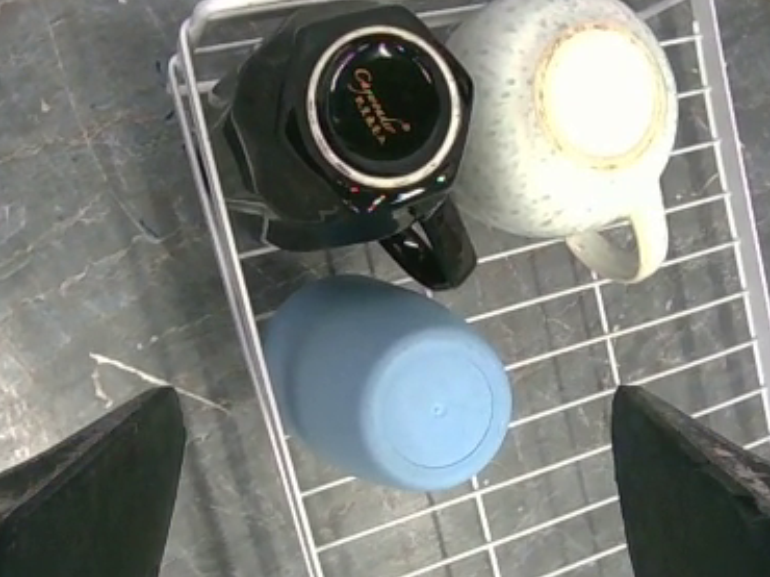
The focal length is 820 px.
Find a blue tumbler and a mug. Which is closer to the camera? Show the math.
Blue tumbler: pixel (390, 388), depth: about 24.5 cm
Mug: pixel (571, 142), depth: about 28.4 cm
Comparison: 24.5 < 28.4
Closer: blue tumbler
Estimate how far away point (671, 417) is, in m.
0.123
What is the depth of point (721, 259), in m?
0.468
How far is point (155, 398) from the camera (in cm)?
13.7
